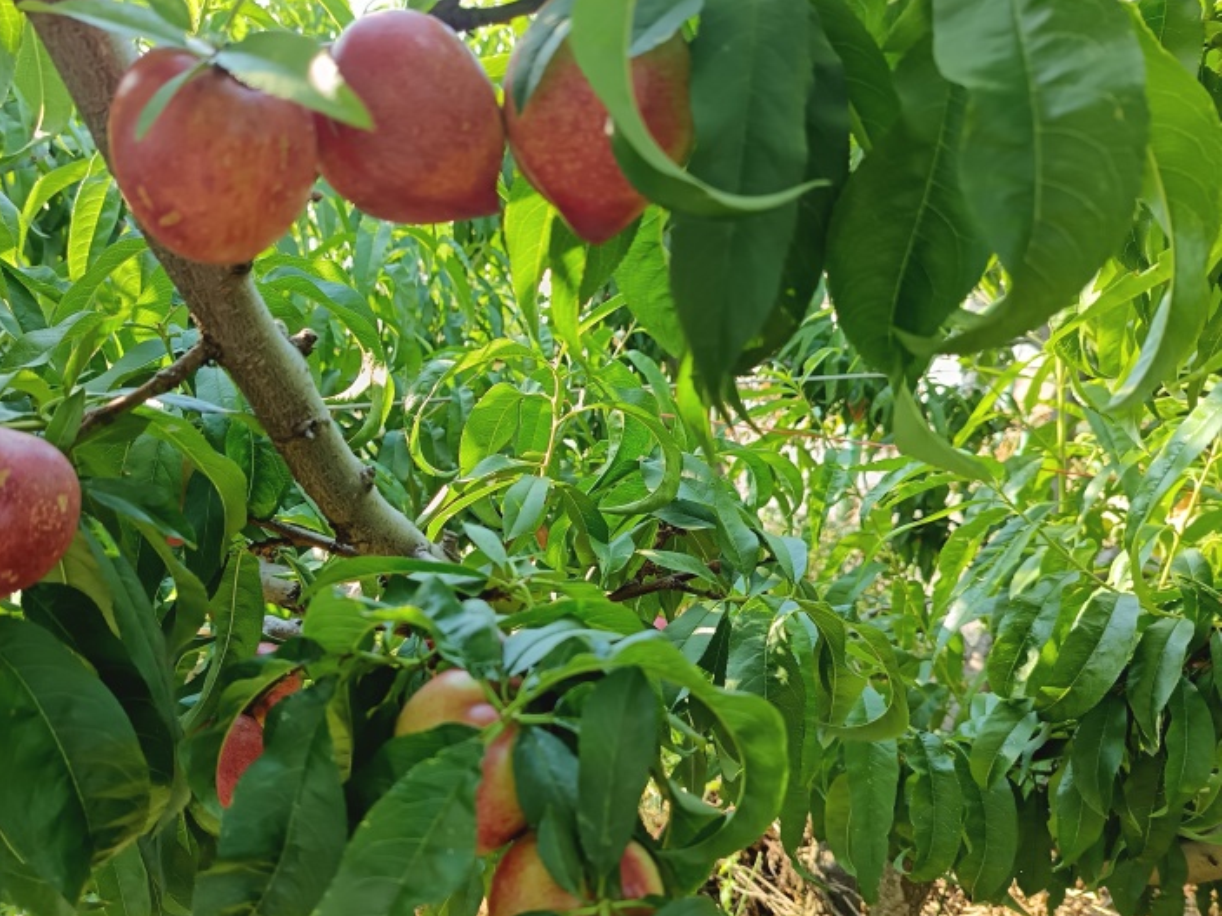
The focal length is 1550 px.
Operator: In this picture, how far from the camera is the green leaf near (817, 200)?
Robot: 18.7 inches
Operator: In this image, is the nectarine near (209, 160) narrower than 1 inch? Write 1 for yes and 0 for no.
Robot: 0
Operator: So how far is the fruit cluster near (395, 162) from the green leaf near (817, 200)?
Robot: 5.2 inches
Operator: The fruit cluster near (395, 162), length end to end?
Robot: 7.1 inches
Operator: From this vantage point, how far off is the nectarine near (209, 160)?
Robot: 18.6 inches
